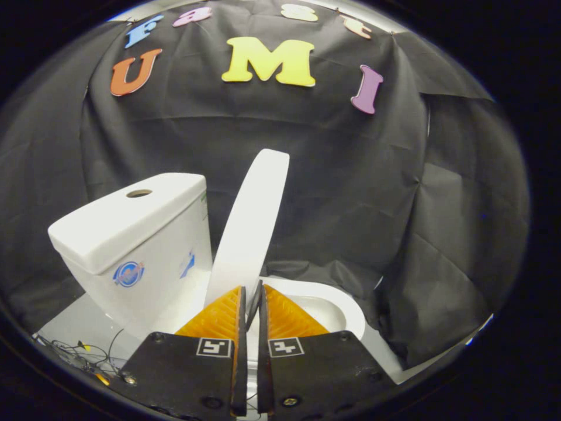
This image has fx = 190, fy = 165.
**Relative to the camera, is point x=139, y=331 farther off than point x=200, y=155? Answer yes or no.**
no

**Which of the two, point x=302, y=175 or point x=258, y=103, is further from the camera? Answer in a sentence.**
Comparing how far point x=302, y=175 and point x=258, y=103 are from the camera, the farther is point x=302, y=175.

**Say the depth of point x=315, y=198. Give it in mm. Answer in a sentence.**
The estimated depth of point x=315, y=198 from the camera is 921 mm.

**Which is nearer to us in this shot, point x=165, y=158 or point x=276, y=346? Answer in a sentence.**
Between point x=165, y=158 and point x=276, y=346, the lens is nearest to point x=276, y=346.

**Please estimate how far point x=200, y=155 lies from point x=276, y=346. Give it in mm. Answer in a sentence.**
Between point x=200, y=155 and point x=276, y=346, the distance is 878 mm.

**How far is it from point x=165, y=158 over to point x=315, y=198 in mm? Answer in a sentence.**
The real-world distance between point x=165, y=158 and point x=315, y=198 is approximately 776 mm.

